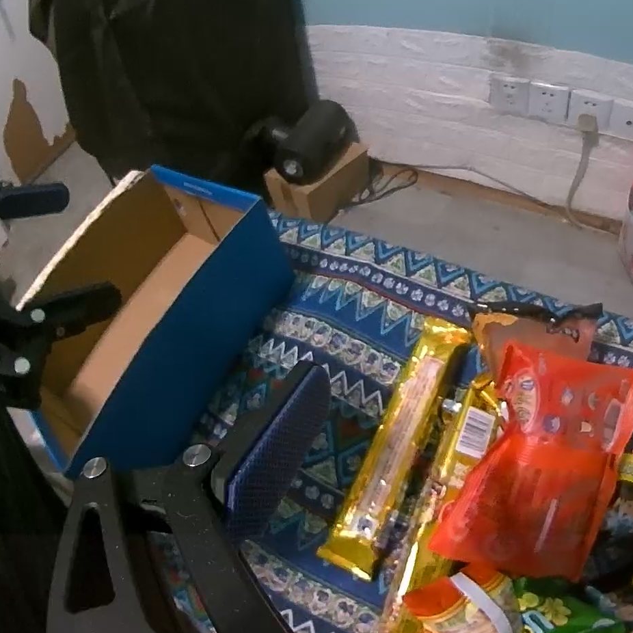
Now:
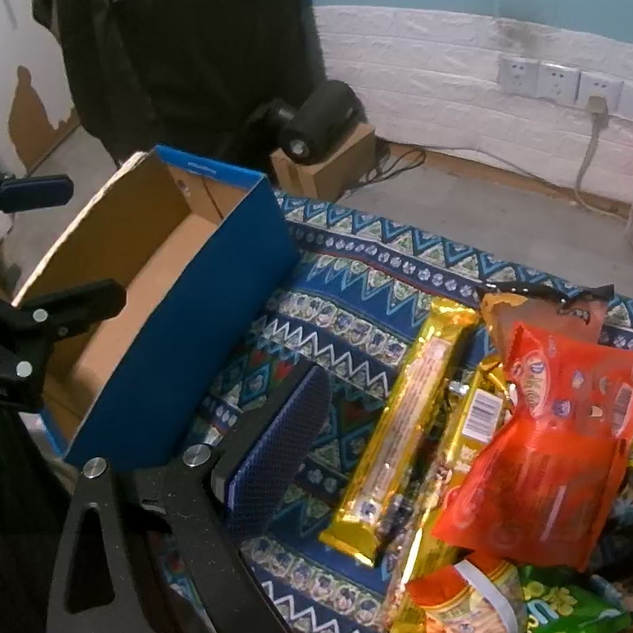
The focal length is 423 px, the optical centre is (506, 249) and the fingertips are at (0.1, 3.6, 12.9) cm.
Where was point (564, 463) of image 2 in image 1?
[556, 477]
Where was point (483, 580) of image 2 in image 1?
[478, 592]
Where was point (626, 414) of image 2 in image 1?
[616, 429]
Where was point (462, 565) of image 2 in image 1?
[457, 578]
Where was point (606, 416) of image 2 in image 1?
[596, 431]
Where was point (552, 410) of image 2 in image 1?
[543, 426]
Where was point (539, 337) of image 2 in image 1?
[529, 355]
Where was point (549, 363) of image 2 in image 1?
[540, 380]
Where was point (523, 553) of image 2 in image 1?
[518, 564]
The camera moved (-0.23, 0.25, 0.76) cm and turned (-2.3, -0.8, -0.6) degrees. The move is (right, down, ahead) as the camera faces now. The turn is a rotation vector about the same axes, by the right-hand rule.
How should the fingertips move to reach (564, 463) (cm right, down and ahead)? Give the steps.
Match in image 1: (556, 477)
Lens distortion: too large to triangulate
Estimated depth ≈ 21.2 cm
Right of the camera ≈ 3.2 cm
Down from the camera ≈ 11.9 cm
Offset = (right, down, depth) - fingertips = (3.2, 11.9, 21.2) - (0.1, 3.6, 12.9) = (3.1, 8.3, 8.3) cm
Between the fingers? no
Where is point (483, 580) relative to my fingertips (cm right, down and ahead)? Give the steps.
Match in image 1: (478, 592)
Lens distortion: too large to triangulate
Estimated depth ≈ 18.0 cm
Right of the camera ≈ -1.2 cm
Down from the camera ≈ 18.3 cm
Offset = (right, down, depth) - fingertips = (-1.2, 18.3, 18.0) - (0.1, 3.6, 12.9) = (-1.3, 14.7, 5.1) cm
Between the fingers? no
